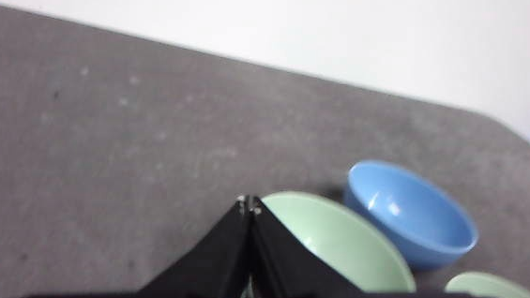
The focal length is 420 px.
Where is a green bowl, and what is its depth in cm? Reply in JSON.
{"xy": [345, 242], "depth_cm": 38.0}
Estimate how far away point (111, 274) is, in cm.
30.7
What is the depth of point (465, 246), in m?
0.397
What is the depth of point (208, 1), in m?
0.775
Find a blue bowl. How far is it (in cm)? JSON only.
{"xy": [412, 214], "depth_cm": 49.7}
